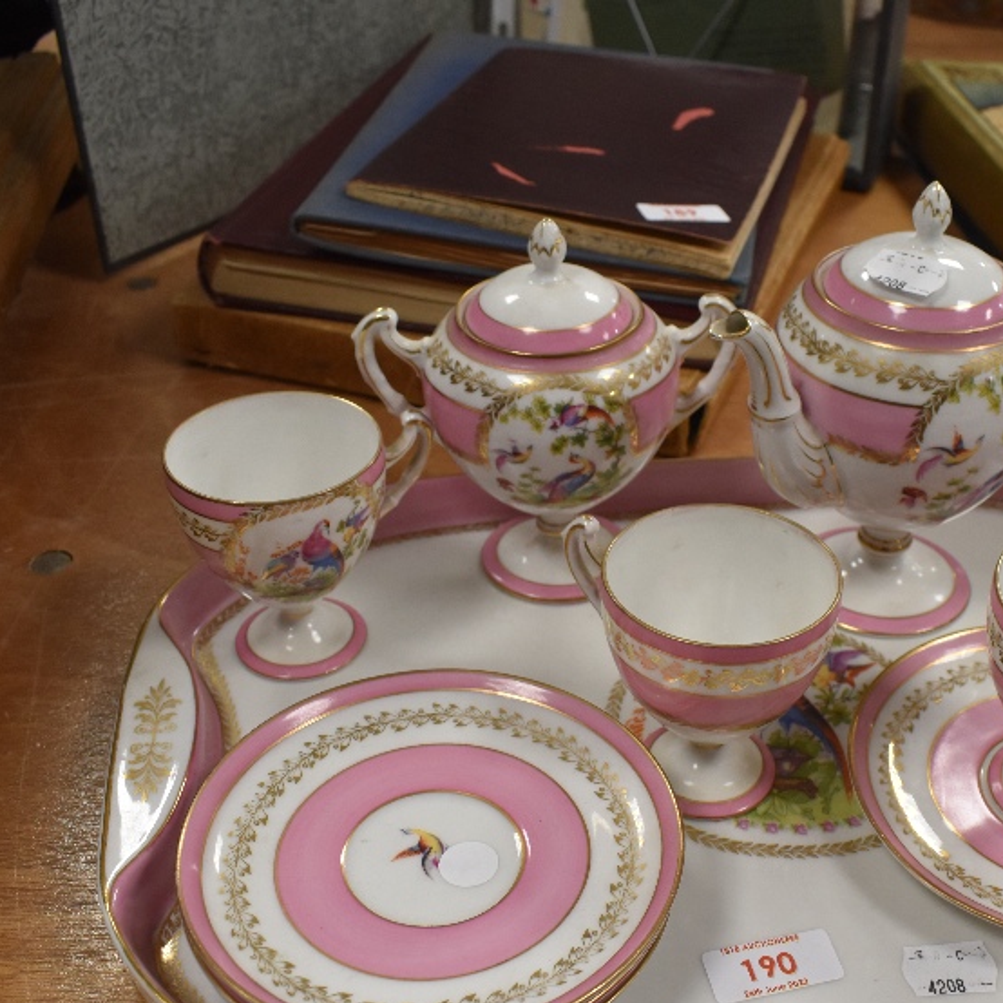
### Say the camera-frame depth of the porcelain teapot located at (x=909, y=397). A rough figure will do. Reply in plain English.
Estimated at 65 cm.

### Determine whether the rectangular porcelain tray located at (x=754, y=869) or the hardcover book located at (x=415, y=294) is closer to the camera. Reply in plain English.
The rectangular porcelain tray, it seems.

